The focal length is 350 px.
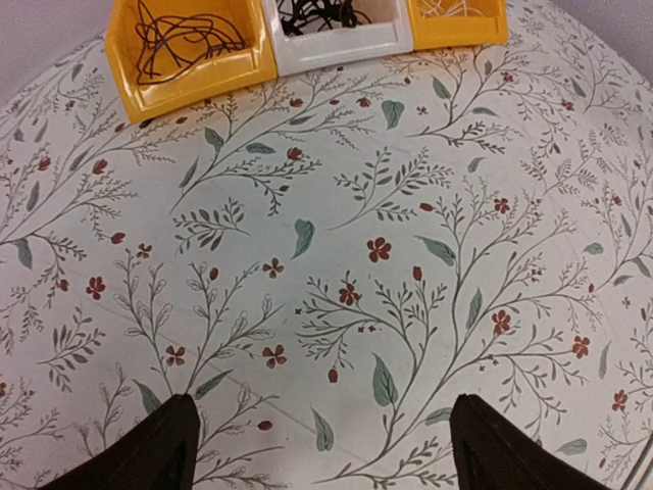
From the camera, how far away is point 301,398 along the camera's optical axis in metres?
0.187

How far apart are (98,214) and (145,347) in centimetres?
11.1

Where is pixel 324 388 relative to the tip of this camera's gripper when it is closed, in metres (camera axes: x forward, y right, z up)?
(0.096, 0.001, -0.034)

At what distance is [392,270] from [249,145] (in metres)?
0.139

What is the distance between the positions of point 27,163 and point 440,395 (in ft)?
1.319

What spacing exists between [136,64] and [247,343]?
229mm

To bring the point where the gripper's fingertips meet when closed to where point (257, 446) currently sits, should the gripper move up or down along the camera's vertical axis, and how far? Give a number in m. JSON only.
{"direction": "down", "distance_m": 0.067}

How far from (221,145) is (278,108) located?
0.055 meters

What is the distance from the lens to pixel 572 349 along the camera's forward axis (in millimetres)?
196

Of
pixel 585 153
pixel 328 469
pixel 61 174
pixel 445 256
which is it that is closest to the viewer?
pixel 328 469

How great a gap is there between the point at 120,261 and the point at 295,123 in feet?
0.548

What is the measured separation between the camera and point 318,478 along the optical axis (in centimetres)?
16.8

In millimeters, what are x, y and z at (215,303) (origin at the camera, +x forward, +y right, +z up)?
(207, -67, -39)

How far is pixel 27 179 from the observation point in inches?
9.53

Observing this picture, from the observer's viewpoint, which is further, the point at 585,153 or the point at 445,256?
the point at 585,153

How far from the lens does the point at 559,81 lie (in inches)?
12.01

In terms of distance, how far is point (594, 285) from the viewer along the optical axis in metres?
0.215

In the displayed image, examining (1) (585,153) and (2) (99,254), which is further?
(1) (585,153)

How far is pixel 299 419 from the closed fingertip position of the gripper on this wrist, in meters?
0.103

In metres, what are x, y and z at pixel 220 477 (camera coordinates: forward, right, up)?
(0.166, -0.060, -0.139)

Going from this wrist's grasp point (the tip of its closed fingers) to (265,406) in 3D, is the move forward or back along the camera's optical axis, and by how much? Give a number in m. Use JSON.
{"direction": "forward", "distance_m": 0.090}

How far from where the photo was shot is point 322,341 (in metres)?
0.200

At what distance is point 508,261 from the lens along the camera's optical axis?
0.221 metres

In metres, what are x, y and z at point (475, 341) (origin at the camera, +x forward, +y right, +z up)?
(0.200, 0.097, -0.064)

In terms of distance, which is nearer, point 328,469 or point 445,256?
point 328,469

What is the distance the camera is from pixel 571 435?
17.2 cm

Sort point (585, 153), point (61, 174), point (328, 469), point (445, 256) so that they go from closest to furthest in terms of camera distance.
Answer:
point (328, 469) → point (445, 256) → point (61, 174) → point (585, 153)
